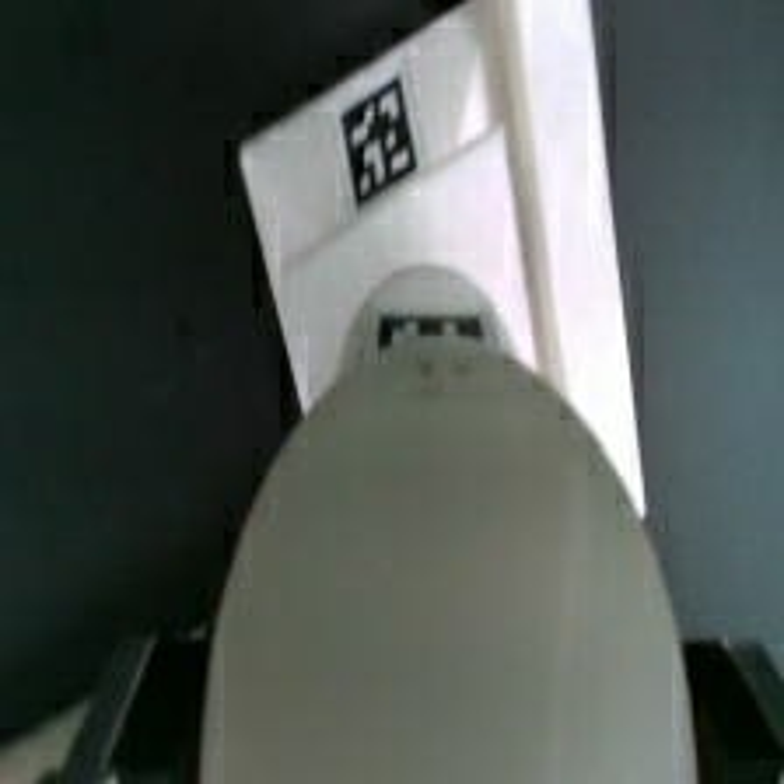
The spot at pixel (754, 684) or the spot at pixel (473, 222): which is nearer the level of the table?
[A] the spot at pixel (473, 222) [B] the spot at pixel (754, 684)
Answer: [A]
